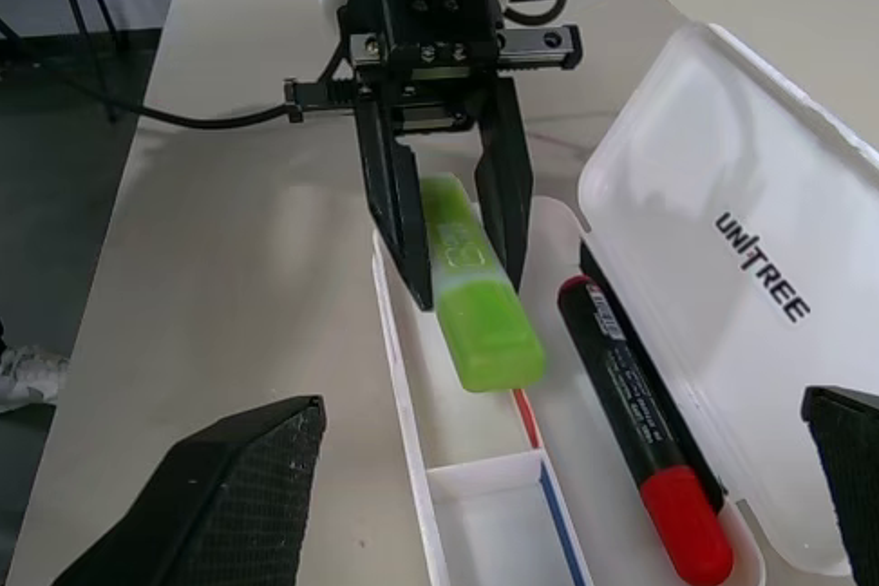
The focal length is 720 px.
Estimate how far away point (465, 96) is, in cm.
24.0
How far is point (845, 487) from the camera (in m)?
0.090
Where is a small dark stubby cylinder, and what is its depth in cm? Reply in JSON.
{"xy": [684, 514], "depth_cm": 19.5}
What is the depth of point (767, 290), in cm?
21.4
